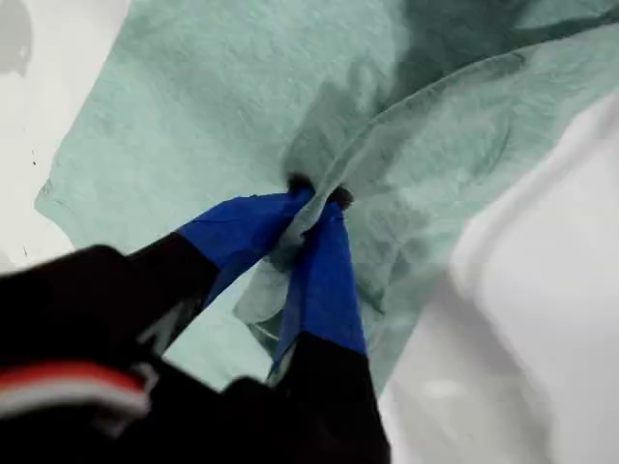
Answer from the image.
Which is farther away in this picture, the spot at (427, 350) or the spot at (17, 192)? the spot at (17, 192)
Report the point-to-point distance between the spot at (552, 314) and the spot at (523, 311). ~11 mm
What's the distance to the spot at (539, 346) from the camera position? ~203 mm
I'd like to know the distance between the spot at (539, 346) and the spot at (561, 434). ~42 mm
